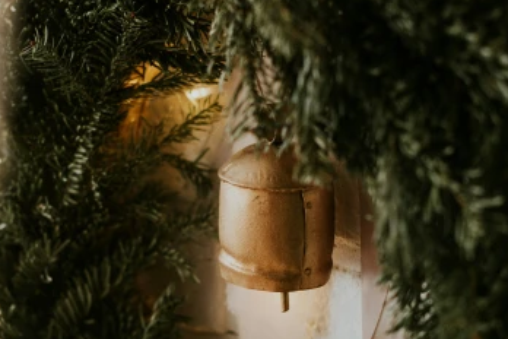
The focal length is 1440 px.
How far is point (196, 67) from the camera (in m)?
0.88
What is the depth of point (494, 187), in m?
0.68
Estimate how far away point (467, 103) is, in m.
0.69
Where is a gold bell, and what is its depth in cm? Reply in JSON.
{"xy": [273, 224], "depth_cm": 82.6}
